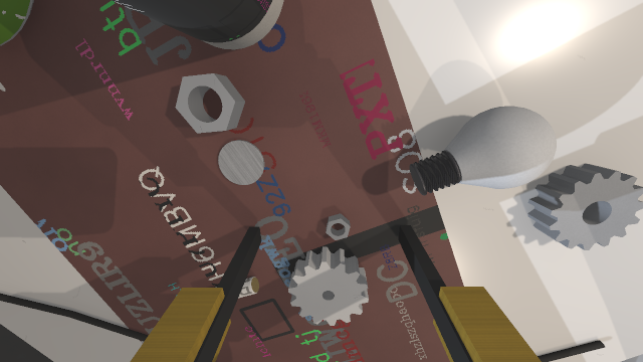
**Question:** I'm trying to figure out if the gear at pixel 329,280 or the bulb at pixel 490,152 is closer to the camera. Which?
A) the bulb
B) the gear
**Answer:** A

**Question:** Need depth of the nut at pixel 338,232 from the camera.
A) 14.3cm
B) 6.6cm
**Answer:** A

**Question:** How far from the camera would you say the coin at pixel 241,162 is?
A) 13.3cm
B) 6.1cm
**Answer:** A

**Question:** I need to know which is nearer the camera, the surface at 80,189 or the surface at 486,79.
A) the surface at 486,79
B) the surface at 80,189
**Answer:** A

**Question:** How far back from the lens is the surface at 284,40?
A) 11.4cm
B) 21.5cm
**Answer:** A

